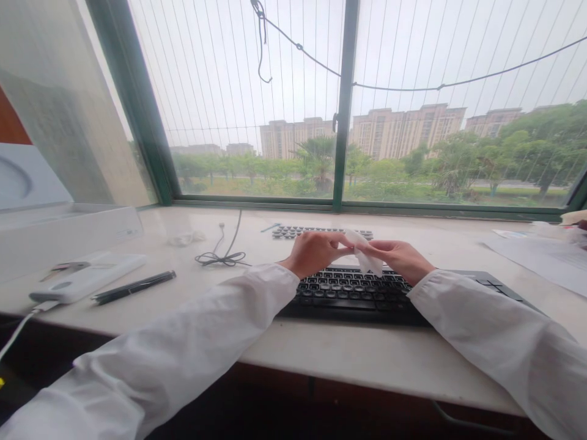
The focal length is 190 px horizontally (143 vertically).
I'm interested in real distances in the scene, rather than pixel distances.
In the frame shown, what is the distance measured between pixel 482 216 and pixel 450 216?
0.434ft

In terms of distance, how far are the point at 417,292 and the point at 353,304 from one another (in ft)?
0.309

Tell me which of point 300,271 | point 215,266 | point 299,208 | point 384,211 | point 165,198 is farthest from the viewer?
point 165,198

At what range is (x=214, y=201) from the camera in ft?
3.540

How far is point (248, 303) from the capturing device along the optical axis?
0.254 metres

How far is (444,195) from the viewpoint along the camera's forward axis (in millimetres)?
5609

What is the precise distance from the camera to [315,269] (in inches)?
11.86

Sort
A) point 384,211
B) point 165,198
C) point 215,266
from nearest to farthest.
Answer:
point 215,266 → point 384,211 → point 165,198

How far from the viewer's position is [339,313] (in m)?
0.270

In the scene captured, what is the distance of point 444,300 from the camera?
212 mm

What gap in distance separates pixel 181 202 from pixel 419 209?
127.3cm

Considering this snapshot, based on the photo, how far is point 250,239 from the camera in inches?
23.49

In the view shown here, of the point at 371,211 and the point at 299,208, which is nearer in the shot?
the point at 371,211

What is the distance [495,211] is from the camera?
0.748m

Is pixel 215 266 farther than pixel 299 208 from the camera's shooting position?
No

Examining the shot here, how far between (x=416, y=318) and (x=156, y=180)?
1312mm

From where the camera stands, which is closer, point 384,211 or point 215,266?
point 215,266

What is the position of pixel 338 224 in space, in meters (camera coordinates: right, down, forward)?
(0.172, 0.024, 0.708)

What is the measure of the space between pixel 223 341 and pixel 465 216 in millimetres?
1023

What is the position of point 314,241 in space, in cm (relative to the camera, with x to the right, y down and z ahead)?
(3.4, 4.4, 29.8)

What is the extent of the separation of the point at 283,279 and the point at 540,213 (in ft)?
3.766

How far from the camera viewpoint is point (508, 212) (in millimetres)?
735

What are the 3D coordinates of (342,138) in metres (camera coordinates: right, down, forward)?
(0.194, -0.418, 0.718)
